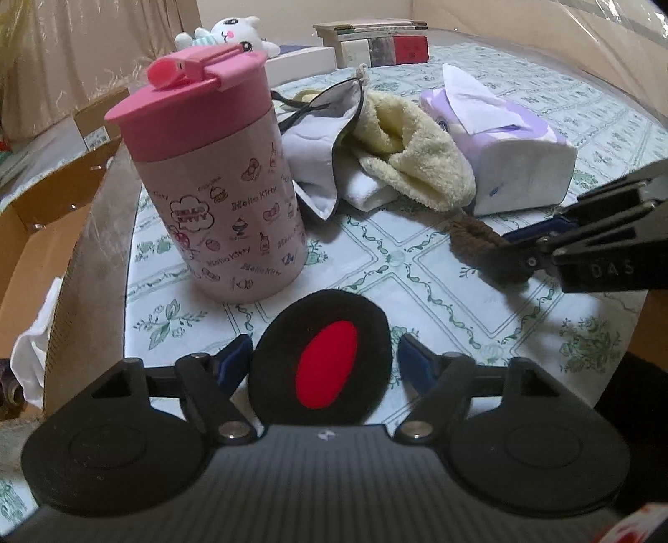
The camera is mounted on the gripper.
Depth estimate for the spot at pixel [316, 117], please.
21.5 cm

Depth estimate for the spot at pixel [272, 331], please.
15.7 cm

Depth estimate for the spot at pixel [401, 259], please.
20.2 cm

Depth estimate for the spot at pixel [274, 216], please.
17.0 cm

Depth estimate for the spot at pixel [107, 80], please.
136.8 cm

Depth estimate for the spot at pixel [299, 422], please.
12.2 cm

